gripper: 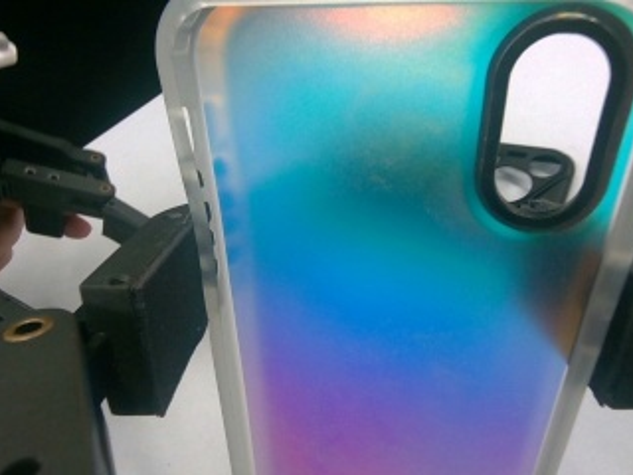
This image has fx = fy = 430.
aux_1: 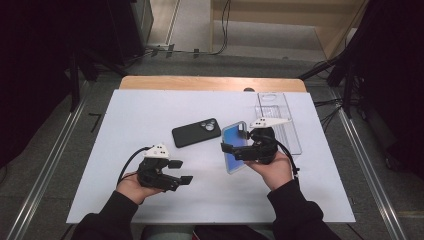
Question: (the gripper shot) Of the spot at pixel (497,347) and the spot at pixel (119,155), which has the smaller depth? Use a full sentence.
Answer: Of the spot at pixel (497,347) and the spot at pixel (119,155), the one in front from the camera's view is the spot at pixel (497,347).

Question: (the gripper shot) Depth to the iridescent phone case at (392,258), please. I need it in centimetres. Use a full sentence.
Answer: The camera's distance to the iridescent phone case at (392,258) comes out to 8.0 cm.

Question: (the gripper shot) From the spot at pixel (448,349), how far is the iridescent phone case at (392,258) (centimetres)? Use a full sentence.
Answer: The 3D distance between the spot at pixel (448,349) and the iridescent phone case at (392,258) comes to 2.3 cm.

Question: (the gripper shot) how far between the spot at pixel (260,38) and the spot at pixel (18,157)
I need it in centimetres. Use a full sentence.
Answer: The distance from the spot at pixel (260,38) to the spot at pixel (18,157) is 20.5 cm.

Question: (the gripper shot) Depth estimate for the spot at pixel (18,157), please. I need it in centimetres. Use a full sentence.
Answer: Looking through the camera, the spot at pixel (18,157) is about 22.0 cm away.

